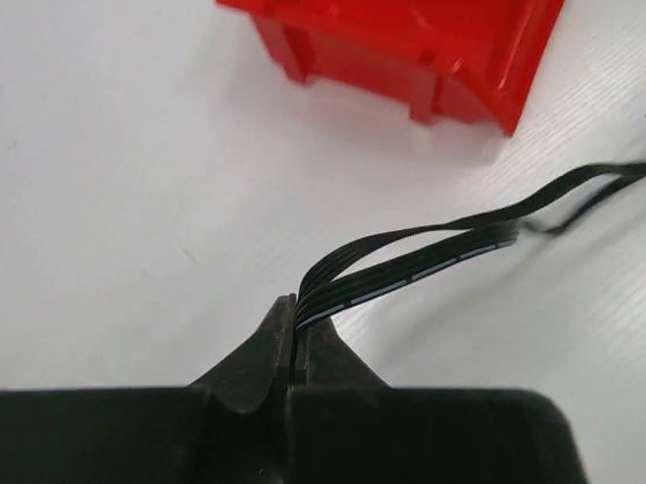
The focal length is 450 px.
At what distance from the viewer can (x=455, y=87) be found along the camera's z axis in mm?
242

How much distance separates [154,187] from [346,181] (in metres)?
0.141

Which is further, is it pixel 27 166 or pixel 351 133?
pixel 27 166

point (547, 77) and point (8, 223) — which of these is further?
point (8, 223)

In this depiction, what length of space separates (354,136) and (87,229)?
20.9 cm

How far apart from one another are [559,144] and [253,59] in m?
0.215

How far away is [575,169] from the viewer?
276 millimetres

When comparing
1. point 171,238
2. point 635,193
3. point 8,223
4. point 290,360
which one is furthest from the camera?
point 8,223

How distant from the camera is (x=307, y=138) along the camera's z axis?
311mm

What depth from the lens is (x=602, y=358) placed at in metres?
0.257

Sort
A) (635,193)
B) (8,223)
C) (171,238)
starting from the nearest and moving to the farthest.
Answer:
(635,193) → (171,238) → (8,223)

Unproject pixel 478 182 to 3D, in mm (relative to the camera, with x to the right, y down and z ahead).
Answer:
(98, -38, 286)

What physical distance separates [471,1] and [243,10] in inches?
6.10

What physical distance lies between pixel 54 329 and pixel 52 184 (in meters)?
0.111

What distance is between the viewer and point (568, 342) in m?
0.262

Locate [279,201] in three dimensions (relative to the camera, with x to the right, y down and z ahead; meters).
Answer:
(-0.029, -0.027, 0.309)

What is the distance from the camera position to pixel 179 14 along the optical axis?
13.61 inches

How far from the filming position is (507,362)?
10.51 inches

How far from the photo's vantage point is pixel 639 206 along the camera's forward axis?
26.6 centimetres

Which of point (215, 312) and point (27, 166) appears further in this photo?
point (27, 166)

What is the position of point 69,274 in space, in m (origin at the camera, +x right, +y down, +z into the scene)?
(-0.190, 0.024, 0.332)

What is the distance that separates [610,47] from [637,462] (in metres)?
0.247

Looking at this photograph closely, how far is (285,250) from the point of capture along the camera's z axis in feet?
0.994
